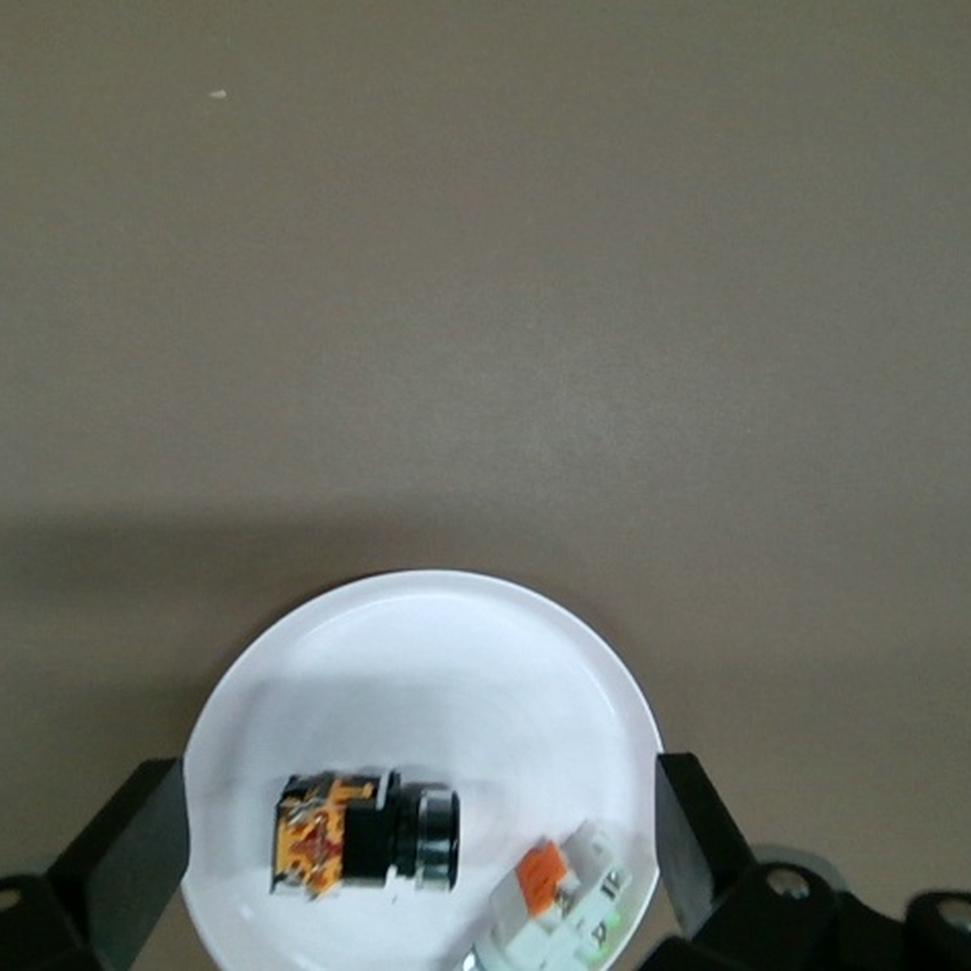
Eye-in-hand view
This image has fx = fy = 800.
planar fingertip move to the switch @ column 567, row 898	Right: 47 mm, then down: 108 mm.
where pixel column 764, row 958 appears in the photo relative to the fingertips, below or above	Below.
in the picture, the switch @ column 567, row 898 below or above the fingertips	Below.
